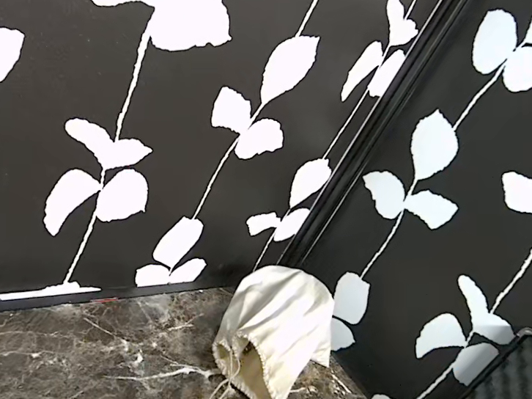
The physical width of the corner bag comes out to 14.8 centimetres.
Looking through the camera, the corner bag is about 69.6 centimetres away.
